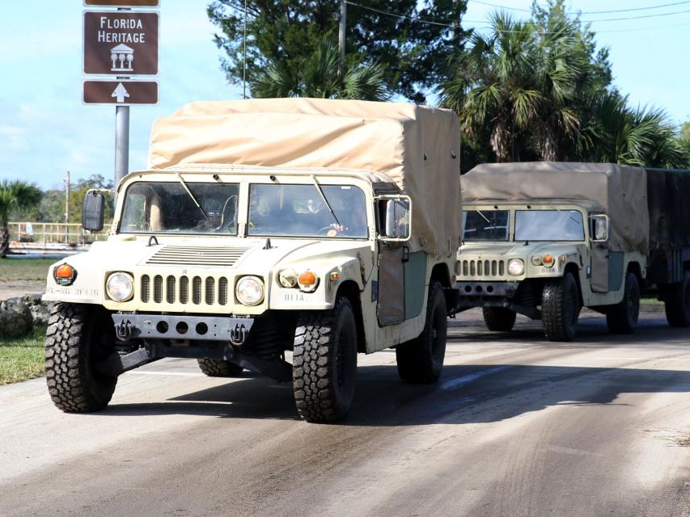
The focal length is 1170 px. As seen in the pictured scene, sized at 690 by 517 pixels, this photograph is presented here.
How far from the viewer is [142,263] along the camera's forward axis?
8.28 metres

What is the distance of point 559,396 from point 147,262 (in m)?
4.11

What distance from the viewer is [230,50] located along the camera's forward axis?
4497cm

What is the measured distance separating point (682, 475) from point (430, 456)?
5.05 feet

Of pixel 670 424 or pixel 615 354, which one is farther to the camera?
pixel 615 354

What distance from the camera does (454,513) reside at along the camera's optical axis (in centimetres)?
596

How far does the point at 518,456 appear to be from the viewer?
7501 mm

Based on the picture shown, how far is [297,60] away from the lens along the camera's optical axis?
36994 mm

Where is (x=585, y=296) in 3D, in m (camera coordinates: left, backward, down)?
(-3.56, -17.28, 0.57)

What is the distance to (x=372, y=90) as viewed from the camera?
85.3 ft

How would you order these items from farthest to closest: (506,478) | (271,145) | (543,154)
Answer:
1. (543,154)
2. (271,145)
3. (506,478)

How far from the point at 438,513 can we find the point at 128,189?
15.4ft

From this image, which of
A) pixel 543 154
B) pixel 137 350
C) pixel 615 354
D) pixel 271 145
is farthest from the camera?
pixel 543 154

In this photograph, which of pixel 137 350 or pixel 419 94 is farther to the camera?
pixel 419 94

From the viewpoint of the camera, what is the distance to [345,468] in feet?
23.1

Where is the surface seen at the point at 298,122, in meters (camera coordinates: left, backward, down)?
(0.41, -10.33, -1.20)

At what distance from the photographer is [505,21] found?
1110 inches

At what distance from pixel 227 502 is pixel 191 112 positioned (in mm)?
5607

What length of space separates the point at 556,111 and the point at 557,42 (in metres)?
1.63

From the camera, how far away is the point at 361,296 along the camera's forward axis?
8819 mm

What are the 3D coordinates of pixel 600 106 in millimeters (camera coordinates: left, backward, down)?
(-6287, -28711, -3751)

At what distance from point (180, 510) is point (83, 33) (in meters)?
6.97

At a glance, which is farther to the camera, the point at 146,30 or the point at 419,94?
the point at 419,94
